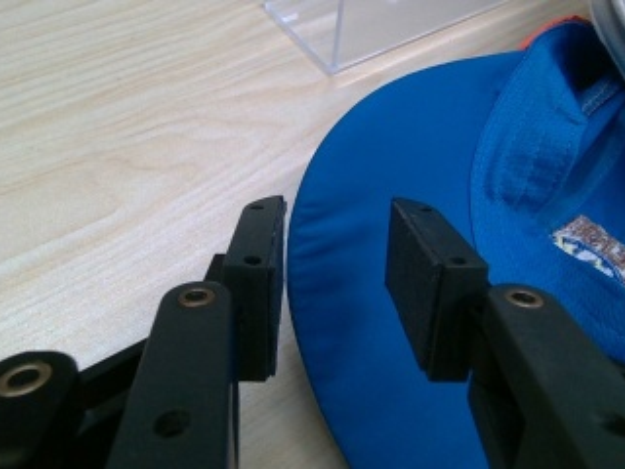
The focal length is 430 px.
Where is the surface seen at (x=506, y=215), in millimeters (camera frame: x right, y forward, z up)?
(69, 151, 7)

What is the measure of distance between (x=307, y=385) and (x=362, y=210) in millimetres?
56

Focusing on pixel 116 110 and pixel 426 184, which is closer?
pixel 426 184

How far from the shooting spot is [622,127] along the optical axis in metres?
0.176

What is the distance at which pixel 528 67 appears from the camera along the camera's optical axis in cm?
16.9

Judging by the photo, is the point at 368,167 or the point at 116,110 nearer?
the point at 368,167

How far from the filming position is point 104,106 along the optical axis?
175 mm

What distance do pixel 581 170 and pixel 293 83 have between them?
12.4 cm

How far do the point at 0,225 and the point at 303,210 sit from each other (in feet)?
0.349

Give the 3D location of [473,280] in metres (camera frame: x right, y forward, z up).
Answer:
(0.029, 0.076, -0.008)

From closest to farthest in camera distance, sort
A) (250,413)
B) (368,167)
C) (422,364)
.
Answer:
(422,364) → (250,413) → (368,167)

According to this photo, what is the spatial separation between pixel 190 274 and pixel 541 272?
0.387ft

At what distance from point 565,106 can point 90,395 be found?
0.187 m

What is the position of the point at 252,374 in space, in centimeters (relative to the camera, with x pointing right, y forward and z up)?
(-1.1, 8.2, -2.7)

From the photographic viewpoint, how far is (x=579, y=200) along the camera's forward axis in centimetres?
16.2

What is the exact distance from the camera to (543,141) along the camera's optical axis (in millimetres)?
161

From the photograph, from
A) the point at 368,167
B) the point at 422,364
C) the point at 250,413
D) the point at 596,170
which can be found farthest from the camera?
the point at 596,170

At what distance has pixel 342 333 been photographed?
0.115 m

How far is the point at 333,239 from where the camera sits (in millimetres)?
128

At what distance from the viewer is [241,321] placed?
0.260ft

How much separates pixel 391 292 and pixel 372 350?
0.021 m

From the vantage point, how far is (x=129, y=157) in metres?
0.163

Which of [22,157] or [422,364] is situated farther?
[22,157]
